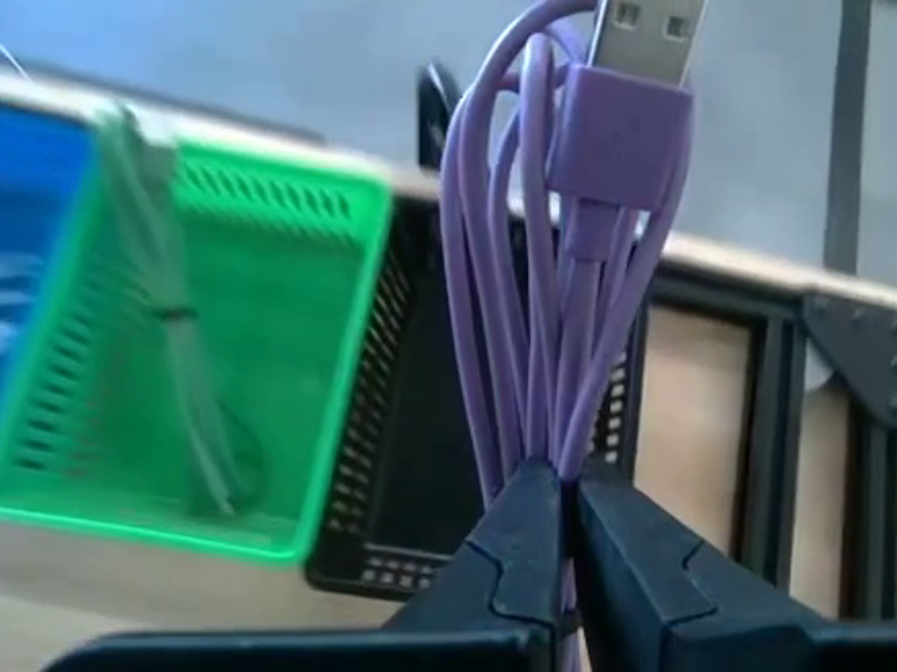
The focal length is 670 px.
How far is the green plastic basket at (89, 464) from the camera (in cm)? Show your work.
Actual span: about 11.7 cm
Edge pixels: (36, 315), (350, 386)
Span in the image = sqrt((350 - 36)^2 + (386 - 315)^2) = 322 px
Distance from the camera = focal length * actual span / span in the image = 670 * 11.7 / 322 = 24.3 cm
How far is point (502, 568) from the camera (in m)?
0.07
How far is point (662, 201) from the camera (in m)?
0.10
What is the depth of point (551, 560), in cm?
7.1
